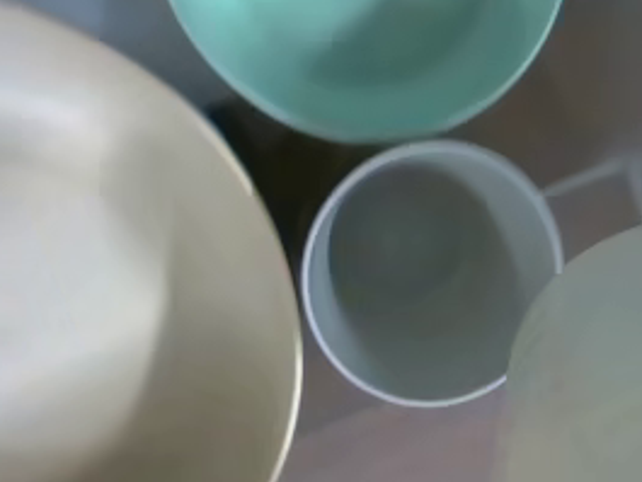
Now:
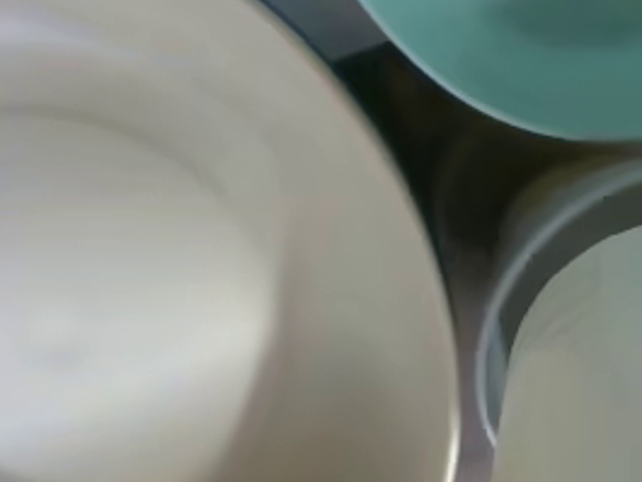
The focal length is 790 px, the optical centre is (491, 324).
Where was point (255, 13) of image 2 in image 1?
[135, 69]
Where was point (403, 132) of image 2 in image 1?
[255, 156]
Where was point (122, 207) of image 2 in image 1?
[42, 220]
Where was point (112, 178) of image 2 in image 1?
[34, 199]
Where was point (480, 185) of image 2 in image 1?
[318, 192]
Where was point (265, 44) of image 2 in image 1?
[143, 90]
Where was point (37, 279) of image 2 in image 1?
out of view
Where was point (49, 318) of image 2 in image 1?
out of view
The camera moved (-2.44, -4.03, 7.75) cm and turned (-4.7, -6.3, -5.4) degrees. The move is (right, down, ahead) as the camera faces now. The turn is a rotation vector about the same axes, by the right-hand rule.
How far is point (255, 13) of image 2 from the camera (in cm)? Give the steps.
In image 1: (135, 69)
Lens distortion: small
Without the rotation = (135, 69) rotated by (4.7, 6.3, 5.4) degrees = (253, -21)
Parallax in y = -21 - 13 = -34 px
Pixels from centre = -21 - 324 = -345 px
Depth = (focal length * move down - pixels from centre * move ahead) / parallax = (790 * (-4.03) - (-345) * 7.75) / (-34) = (-3183.7 - (-2673.75)) / (-34) = -509.95 / (-34) = 15.0 cm
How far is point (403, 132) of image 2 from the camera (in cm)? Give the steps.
In image 1: (255, 156)
Lens distortion: small
Without the rotation = (255, 156) rotated by (4.7, 6.3, 5.4) degrees = (362, 75)
Parallax in y = 75 - 132 = -57 px
Pixels from centre = 75 - 324 = -249 px
Depth = (focal length * move down - pixels from centre * move ahead) / parallax = (790 * (-4.03) - (-249) * 7.75) / (-57) = (-3183.7 - (-1929.75)) / (-57) = -1253.95 / (-57) = 22.0 cm
